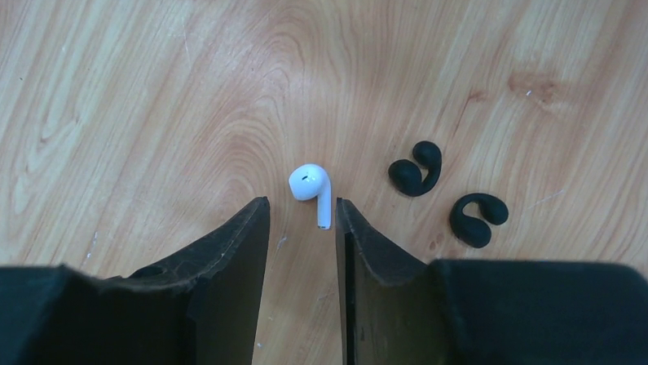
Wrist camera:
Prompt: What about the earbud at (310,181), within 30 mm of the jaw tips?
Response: Yes

